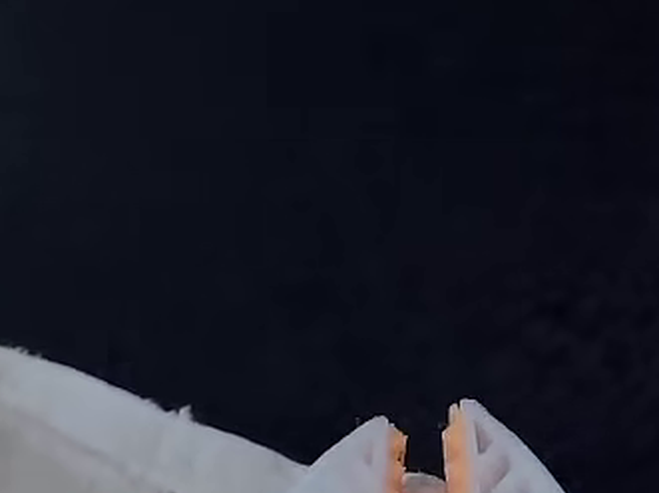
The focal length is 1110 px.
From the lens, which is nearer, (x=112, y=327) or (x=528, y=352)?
(x=528, y=352)

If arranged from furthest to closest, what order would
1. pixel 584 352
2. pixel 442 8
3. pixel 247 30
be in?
pixel 247 30 → pixel 442 8 → pixel 584 352

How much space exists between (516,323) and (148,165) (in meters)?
0.151

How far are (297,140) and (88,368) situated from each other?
0.093 meters

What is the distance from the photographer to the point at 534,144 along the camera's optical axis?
0.283 metres

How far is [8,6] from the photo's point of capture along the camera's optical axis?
474mm

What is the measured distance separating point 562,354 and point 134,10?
0.789ft

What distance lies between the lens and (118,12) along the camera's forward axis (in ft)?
1.378

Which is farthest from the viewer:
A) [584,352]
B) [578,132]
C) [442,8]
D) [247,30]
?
[247,30]

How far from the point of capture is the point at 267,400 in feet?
0.930

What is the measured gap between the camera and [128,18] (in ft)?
1.356

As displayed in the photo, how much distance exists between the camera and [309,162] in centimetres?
32.1

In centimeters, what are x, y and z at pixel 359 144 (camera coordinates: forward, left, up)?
(31.4, -0.8, 2.9)

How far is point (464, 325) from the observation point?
26.5 centimetres

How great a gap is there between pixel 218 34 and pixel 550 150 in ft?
0.476

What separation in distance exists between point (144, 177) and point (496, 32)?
12.4 centimetres

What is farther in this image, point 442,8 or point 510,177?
point 442,8

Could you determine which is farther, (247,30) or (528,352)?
(247,30)

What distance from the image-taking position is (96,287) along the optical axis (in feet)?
1.117

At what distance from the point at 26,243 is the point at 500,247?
0.588ft

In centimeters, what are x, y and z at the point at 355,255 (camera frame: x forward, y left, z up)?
(29.3, -0.7, -0.2)

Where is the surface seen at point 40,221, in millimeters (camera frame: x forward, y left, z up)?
(374, 102, 9)

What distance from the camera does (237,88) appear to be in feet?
1.166
